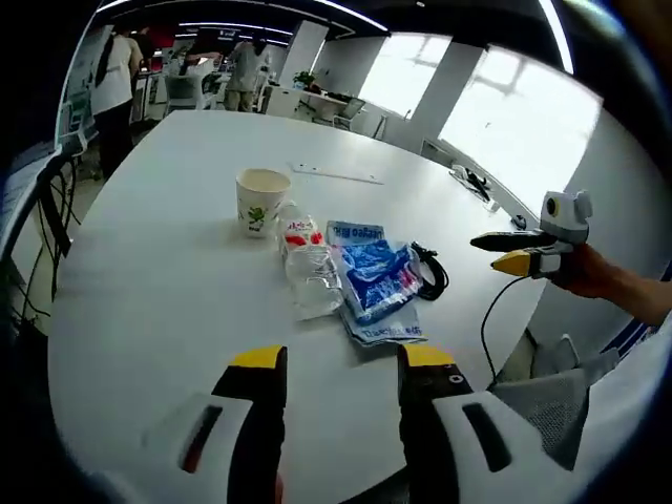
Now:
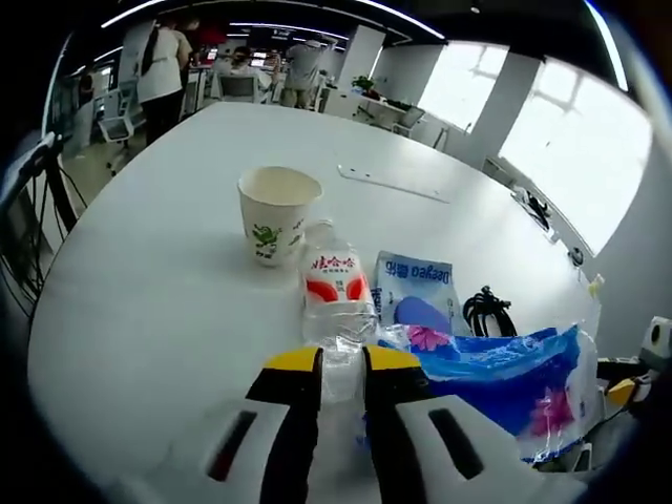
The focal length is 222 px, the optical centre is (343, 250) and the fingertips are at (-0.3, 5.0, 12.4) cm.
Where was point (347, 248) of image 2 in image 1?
[308, 218]
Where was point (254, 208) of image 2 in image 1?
[249, 195]
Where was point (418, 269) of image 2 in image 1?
[357, 230]
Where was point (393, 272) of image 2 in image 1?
[339, 234]
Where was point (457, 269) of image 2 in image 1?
[390, 232]
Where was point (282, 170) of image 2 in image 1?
[262, 170]
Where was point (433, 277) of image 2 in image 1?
[369, 236]
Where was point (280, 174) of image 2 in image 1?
[261, 173]
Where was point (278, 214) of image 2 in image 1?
[266, 198]
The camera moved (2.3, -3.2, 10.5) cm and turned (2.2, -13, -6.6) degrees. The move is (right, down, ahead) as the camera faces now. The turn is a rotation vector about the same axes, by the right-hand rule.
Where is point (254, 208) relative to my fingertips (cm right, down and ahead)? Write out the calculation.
Same point in image 1: (249, 195)
Lens distortion: small
Without the rotation = (249, 195) rotated by (-2.2, 13, 6.6) degrees = (310, 200)
Parallax in x = 310 - 254 = 56 px
Pixels from centre = 310 - 343 = -33 px
Depth = (focal length · move right - pixels from centre · move ahead) / parallax = (222 · 2.3 - (-33) · 10.5) / 56 = (510.6 - (-346.5)) / 56 = 857.1 / 56 = 15.3 cm
Right of the camera ≈ -6.5 cm
Down from the camera ≈ -3.1 cm
From the fingertips = (right, down, depth) - fingertips = (-6.5, -3.1, 15.3) - (-0.3, 5.0, 12.4) = (-6.2, -8.1, 2.9) cm
Between the fingers? no
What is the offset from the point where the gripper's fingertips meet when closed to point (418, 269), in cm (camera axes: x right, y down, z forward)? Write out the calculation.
Same point in image 1: (357, 230)
Lens distortion: small
Without the rotation = (357, 230) rotated by (-2.2, 13, 6.6) degrees = (411, 243)
Parallax in y = 243 - 269 = -26 px
Pixels from centre = 243 - 250 = -7 px
Depth = (focal length · move down - pixels from centre · move ahead) / parallax = (222 · (-3.2) - (-7) · 10.5) / (-26) = (-710.4 - (-73.5)) / (-26) = -636.9 / (-26) = 24.5 cm
Right of the camera ≈ 8.7 cm
Down from the camera ≈ 2.2 cm
From the fingertips = (right, down, depth) - fingertips = (8.7, 2.2, 24.5) - (-0.3, 5.0, 12.4) = (9.0, -2.8, 12.1) cm
Between the fingers? no
